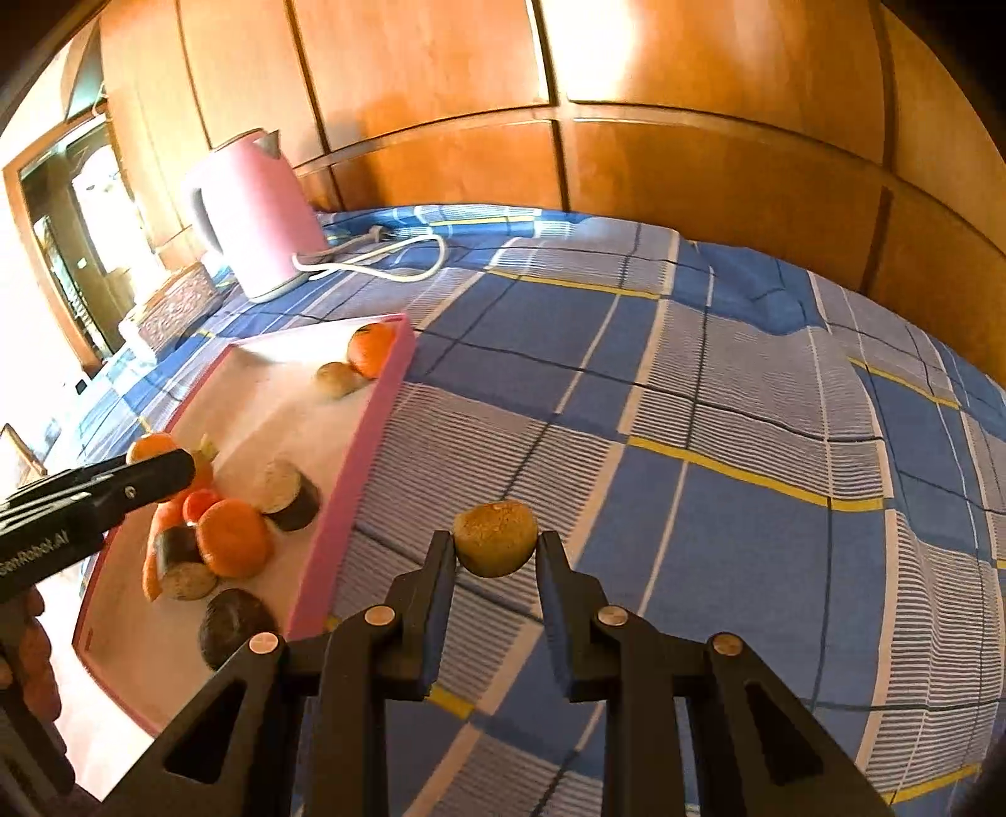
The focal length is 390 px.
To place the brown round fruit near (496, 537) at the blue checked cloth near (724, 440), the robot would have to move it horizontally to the right in the image.
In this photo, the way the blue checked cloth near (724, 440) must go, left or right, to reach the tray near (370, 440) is left.
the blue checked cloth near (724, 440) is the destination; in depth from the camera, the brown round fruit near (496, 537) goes farther
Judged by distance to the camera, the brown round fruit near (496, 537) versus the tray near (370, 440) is closer.
